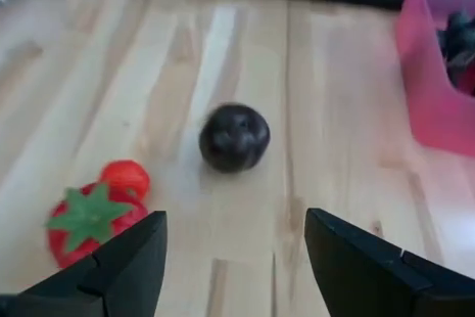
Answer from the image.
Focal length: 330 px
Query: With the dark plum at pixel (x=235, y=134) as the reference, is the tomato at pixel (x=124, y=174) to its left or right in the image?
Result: Left
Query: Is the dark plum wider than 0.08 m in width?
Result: No
